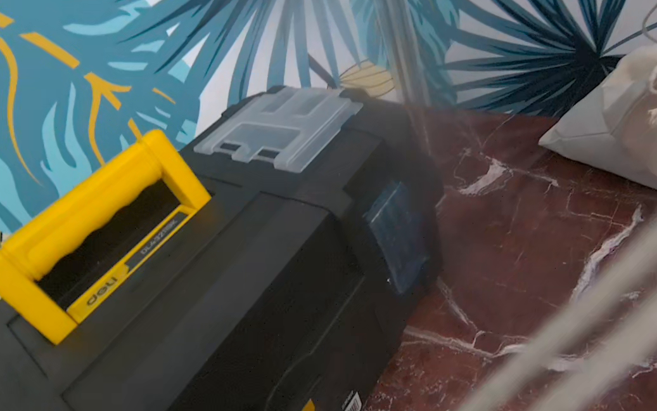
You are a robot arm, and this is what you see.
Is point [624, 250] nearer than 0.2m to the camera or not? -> No
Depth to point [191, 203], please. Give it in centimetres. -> 29.7
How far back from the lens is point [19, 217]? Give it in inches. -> 14.1
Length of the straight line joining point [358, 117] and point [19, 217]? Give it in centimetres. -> 28.6
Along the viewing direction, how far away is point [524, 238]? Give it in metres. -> 0.414
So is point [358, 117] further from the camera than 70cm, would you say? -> No
